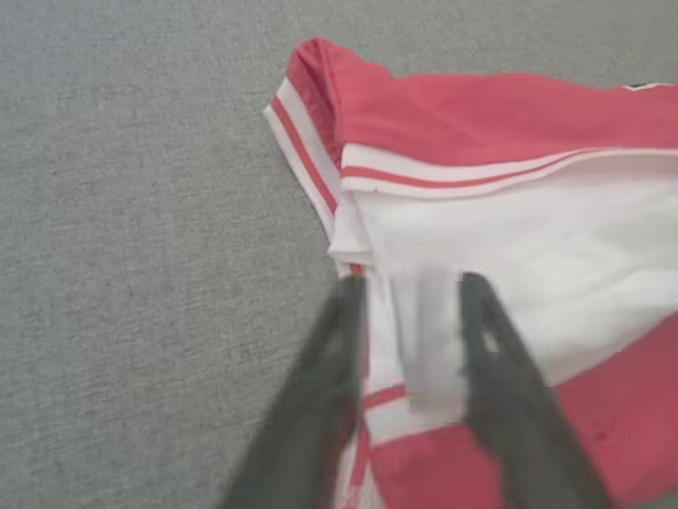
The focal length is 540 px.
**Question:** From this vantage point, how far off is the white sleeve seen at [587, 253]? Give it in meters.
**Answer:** 0.143 meters

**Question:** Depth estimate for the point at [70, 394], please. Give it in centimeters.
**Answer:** 14.9 centimeters

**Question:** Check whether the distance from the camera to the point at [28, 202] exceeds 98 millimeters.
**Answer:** yep

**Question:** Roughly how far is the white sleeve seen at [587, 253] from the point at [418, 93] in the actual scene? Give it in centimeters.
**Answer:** 8.2 centimeters

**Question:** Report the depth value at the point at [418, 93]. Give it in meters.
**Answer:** 0.187 meters

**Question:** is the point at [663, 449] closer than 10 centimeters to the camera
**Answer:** nope

